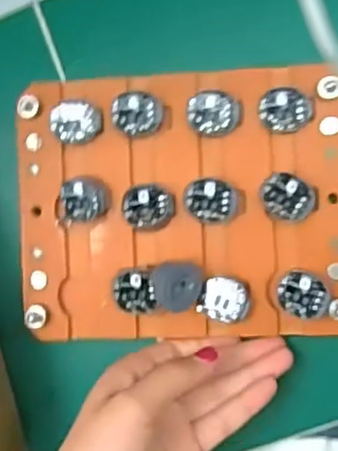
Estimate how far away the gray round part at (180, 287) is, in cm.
35.6
